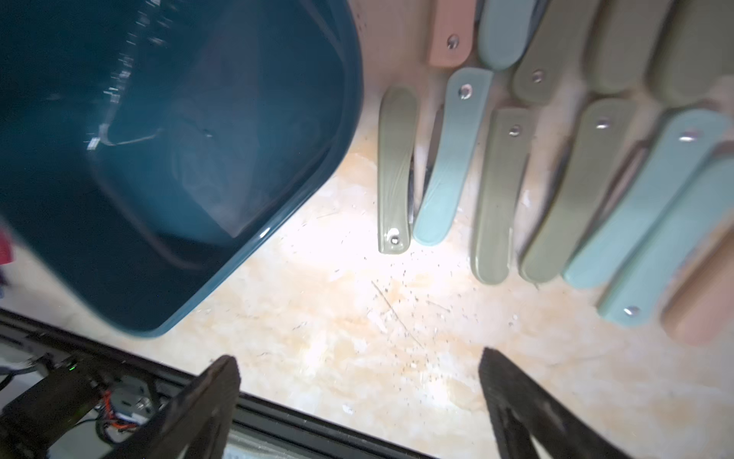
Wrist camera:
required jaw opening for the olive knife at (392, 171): 2.1 cm
